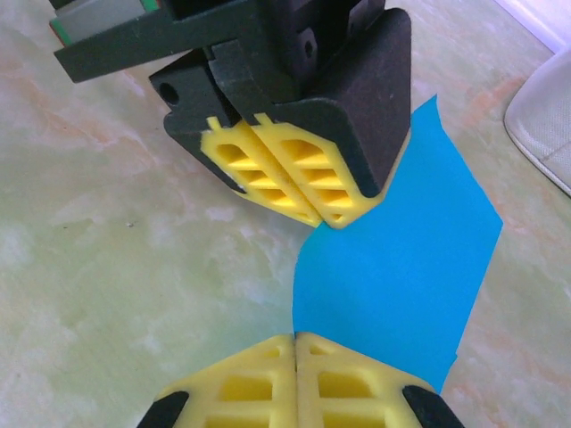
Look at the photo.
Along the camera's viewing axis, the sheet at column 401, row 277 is 157 millimetres out.
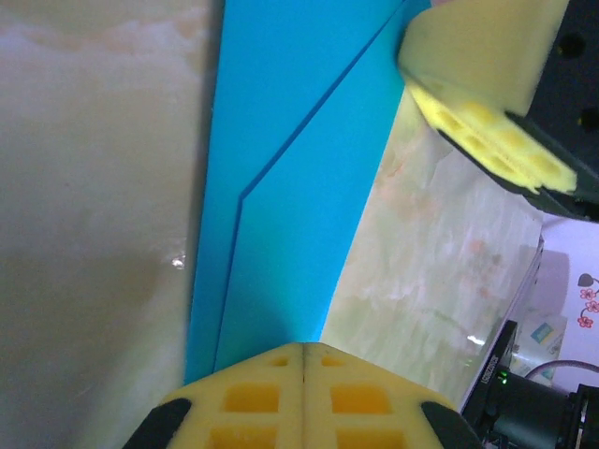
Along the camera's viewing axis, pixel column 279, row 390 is 69 millimetres out.
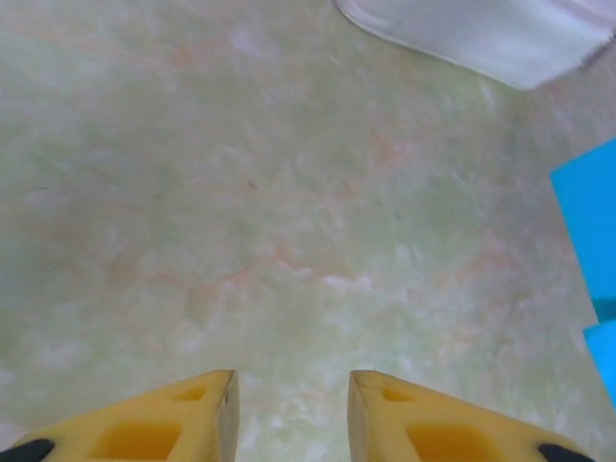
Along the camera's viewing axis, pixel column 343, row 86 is 319 millimetres out.
